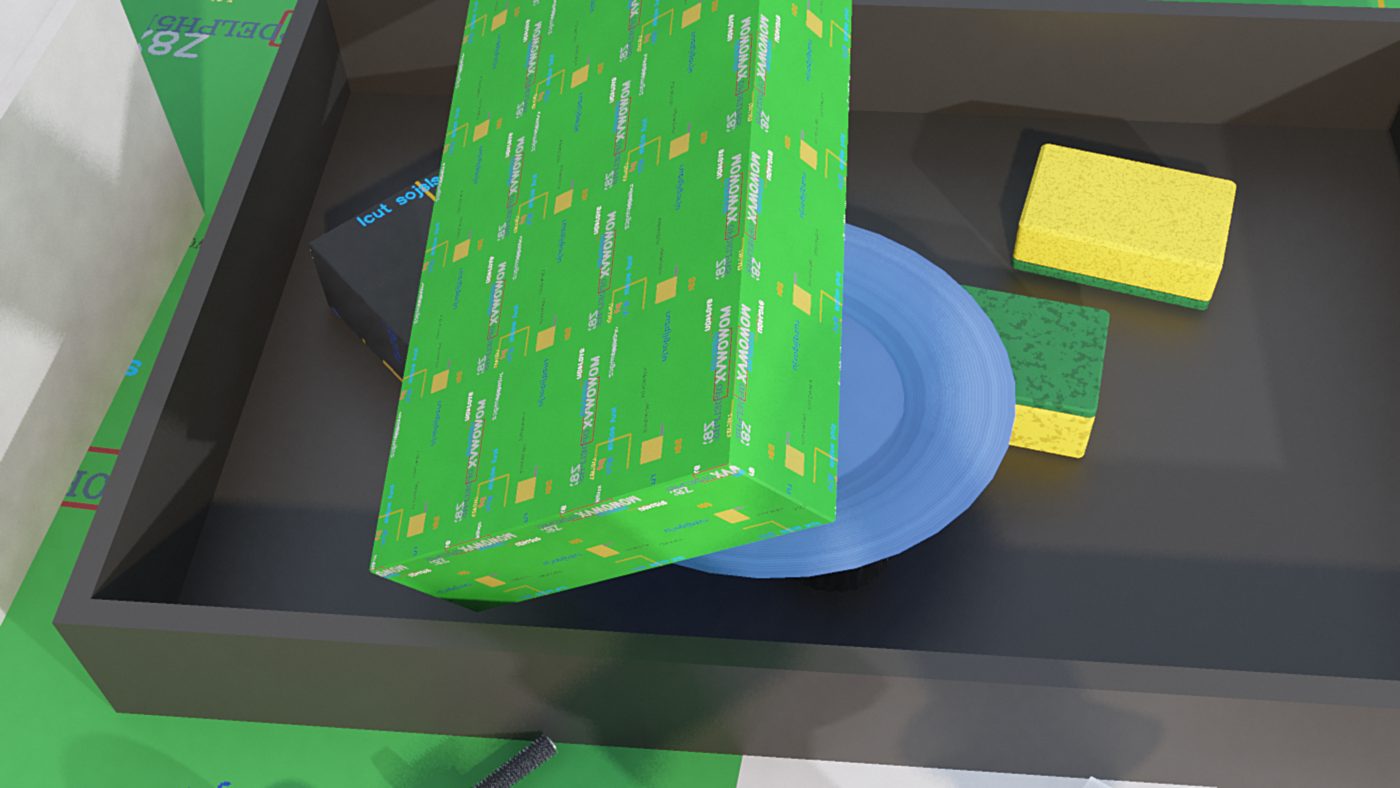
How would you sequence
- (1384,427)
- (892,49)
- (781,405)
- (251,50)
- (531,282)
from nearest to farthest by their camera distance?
(781,405) → (531,282) → (1384,427) → (892,49) → (251,50)

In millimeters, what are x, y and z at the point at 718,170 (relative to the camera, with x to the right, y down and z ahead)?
(6, -77, 527)

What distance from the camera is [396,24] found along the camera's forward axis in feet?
2.733

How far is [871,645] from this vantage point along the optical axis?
645mm

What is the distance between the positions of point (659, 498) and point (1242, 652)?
0.290m

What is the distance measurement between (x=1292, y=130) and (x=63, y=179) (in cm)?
62.7

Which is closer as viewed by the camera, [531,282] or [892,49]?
[531,282]

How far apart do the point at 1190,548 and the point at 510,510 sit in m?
0.315

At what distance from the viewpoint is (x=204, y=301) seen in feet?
2.232

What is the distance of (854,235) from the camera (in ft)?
2.397

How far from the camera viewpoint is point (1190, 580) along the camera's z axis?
0.661 meters

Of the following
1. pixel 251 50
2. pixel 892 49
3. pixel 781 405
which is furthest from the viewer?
pixel 251 50

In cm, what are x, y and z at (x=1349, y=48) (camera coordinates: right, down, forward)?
(33.7, -17.9, 79.2)

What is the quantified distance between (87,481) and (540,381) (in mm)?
284

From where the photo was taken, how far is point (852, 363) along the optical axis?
0.686 metres

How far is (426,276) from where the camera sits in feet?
2.077

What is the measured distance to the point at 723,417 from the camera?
1.564ft

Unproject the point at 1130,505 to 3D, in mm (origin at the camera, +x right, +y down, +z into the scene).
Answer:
(193, 50, 686)

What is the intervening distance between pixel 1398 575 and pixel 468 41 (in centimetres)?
47.1

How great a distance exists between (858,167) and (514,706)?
0.367m

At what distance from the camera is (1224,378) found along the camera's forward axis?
0.729 m

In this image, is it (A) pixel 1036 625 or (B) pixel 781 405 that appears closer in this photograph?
(B) pixel 781 405
